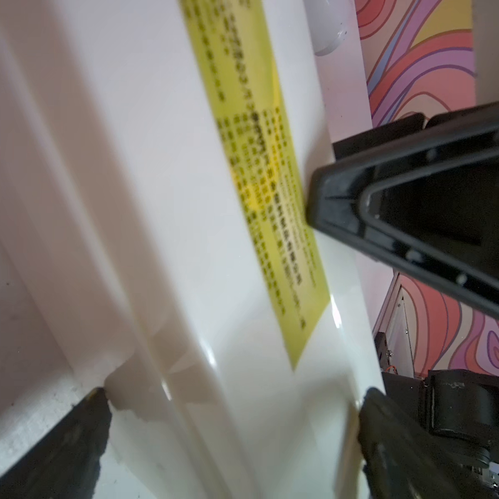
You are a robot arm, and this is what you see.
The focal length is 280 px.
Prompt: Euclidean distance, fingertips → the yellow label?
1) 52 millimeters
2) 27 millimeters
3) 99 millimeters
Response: 3

